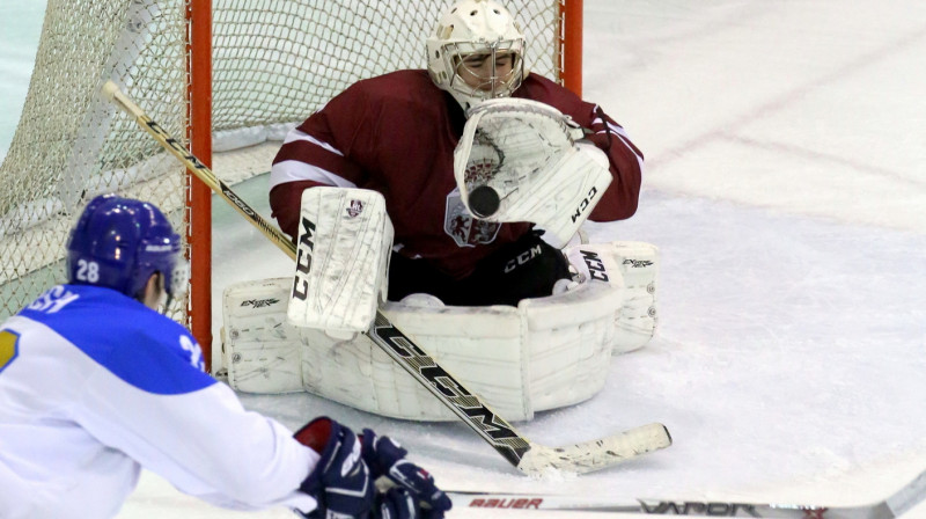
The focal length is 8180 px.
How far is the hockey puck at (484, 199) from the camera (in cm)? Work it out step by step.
Edges: (483, 184), (483, 218)
Real size ~ 7.9 cm
Size in the image = 218 - 184 = 34 px
Depth = focal length * real size / size in the image = 8180 * 7.9 / 34 = 1900.6 cm
